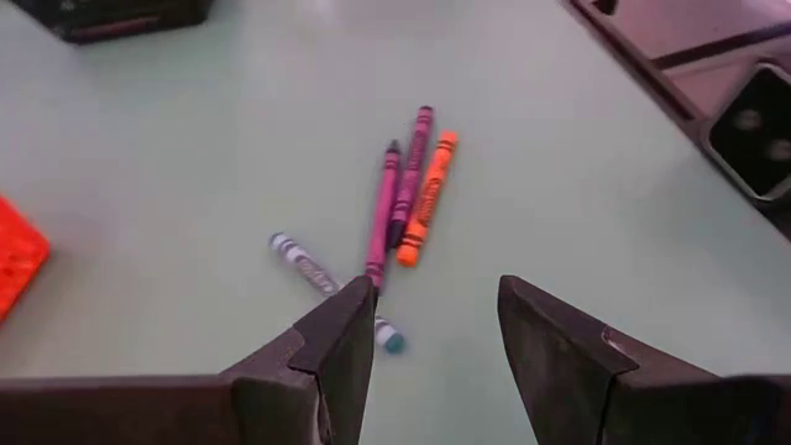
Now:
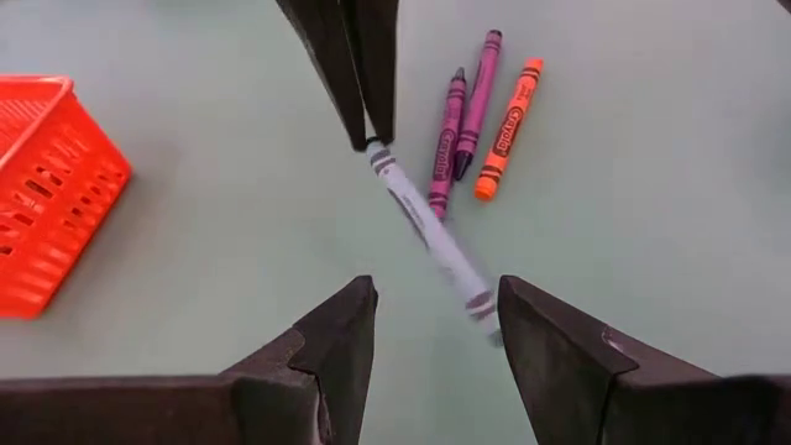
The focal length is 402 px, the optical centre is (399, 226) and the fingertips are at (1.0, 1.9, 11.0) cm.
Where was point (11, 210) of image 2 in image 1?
out of view
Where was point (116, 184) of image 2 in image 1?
[33, 263]
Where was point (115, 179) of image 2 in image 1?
[31, 258]
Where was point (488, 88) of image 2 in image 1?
[420, 158]
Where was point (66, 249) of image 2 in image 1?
out of view
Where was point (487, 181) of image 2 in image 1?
[409, 249]
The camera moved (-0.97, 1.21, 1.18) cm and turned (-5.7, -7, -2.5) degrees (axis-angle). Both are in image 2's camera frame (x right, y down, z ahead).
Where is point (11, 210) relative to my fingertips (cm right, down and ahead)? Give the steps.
Match in image 1: out of view, so can't triangulate
Estimated depth ≈ 16.4 cm
Right of the camera ≈ -16.0 cm
Down from the camera ≈ -0.6 cm
Offset = (right, down, depth) - fingertips = (-16.0, -0.6, 16.4) - (1.0, 1.9, 11.0) = (-17.0, -2.5, 5.4) cm
Between the fingers? no
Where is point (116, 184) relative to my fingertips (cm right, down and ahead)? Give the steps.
Match in image 1: (33, 263)
Lens distortion: small
With the camera's turn undone = (33, 263) rotated by (5.7, 7, 2.5) degrees = (115, 208)
Shift in y = 208 - 184 = 24 px
Pixels from centre = 208 - 226 = -18 px
Depth = (focal length * move down - pixels from centre * move ahead) / shift = (402 * 1.21 - (-18) * 1.18) / 24 = (486.42 - (-21.24)) / 24 = 507.66 / 24 = 21.2 cm
Right of the camera = (x - centre x) * depth / focal length = (116 - 399) * 21.2 / 402 = -14.9 cm
Down from the camera = (y - centre y) * depth / focal length = (184 - 226) * 21.2 / 402 = -2.2 cm
Offset = (right, down, depth) - fingertips = (-14.9, -2.2, 21.2) - (1.0, 1.9, 11.0) = (-15.9, -4.1, 10.2) cm
Between the fingers? no
